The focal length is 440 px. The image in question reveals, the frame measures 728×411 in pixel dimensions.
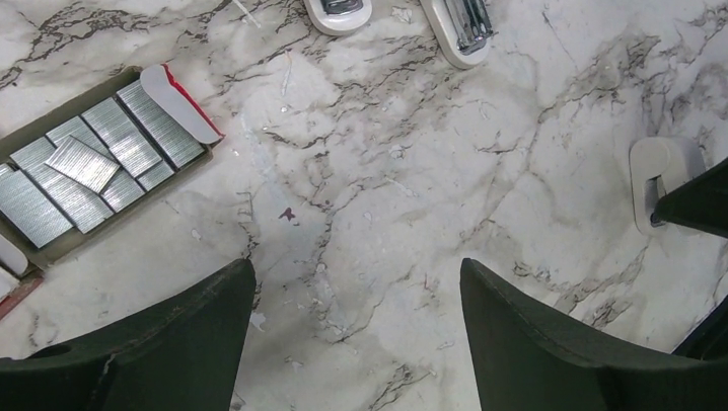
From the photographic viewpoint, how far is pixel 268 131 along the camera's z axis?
0.627ft

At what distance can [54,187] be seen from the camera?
152mm

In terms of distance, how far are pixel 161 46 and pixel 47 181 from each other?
6.6 centimetres

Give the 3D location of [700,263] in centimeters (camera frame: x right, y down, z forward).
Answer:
(25.4, 4.4, 32.0)

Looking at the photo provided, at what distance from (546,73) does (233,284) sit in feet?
0.72

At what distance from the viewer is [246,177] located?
187 mm

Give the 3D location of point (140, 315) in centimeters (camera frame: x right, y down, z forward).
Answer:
(-4.9, 2.4, 9.6)

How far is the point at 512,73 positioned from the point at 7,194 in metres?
0.24

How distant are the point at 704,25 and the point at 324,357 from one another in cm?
37.0

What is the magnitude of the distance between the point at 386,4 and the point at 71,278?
180 mm

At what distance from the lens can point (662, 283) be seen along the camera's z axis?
11.85 inches

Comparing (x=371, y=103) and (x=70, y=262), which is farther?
(x=371, y=103)

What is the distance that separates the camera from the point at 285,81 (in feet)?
0.64

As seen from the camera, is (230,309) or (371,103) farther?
(371,103)

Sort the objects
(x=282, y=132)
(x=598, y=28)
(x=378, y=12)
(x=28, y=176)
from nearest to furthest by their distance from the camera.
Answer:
(x=28, y=176), (x=282, y=132), (x=378, y=12), (x=598, y=28)

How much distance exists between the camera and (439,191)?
0.23 metres

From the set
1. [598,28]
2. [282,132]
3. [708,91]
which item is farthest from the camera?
[708,91]

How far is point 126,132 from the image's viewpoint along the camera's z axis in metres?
0.16

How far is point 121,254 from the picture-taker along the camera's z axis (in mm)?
167

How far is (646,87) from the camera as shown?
29.7 cm

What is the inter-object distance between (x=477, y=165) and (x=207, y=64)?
14.1 cm

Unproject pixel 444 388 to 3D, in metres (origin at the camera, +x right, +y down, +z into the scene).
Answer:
(0.042, 0.095, 0.225)

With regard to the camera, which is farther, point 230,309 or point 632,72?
point 632,72
